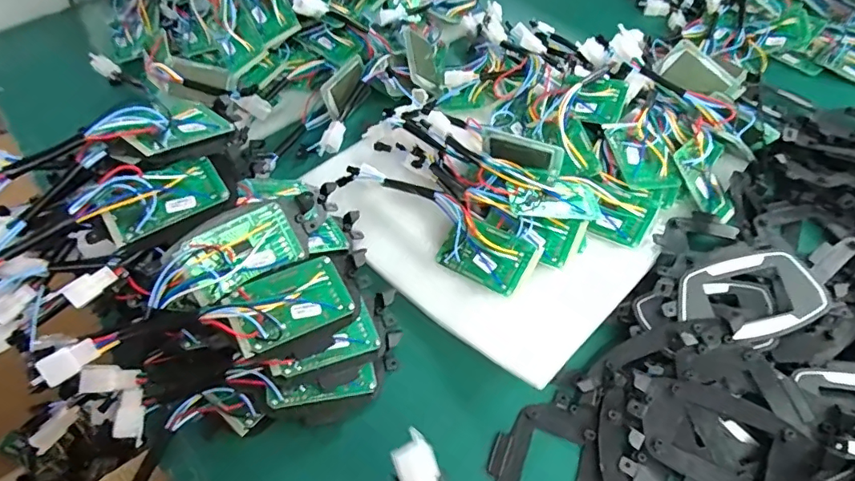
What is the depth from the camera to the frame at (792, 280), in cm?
38.0
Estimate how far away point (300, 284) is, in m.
0.359
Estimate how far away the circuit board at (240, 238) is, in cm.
37.3
